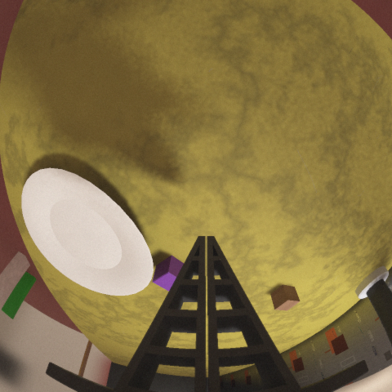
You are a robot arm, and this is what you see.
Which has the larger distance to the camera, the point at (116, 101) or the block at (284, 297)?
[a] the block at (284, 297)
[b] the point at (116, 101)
a

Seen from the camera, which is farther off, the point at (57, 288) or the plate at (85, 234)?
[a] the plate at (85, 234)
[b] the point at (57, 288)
b

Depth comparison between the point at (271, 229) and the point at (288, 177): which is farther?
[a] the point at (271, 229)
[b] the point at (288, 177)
a

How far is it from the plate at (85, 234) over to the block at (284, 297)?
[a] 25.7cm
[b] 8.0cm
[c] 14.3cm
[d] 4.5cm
a

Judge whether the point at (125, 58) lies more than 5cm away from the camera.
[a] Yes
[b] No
a

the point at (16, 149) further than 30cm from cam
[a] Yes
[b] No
b

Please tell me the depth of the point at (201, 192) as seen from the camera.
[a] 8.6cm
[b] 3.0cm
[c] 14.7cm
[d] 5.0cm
c

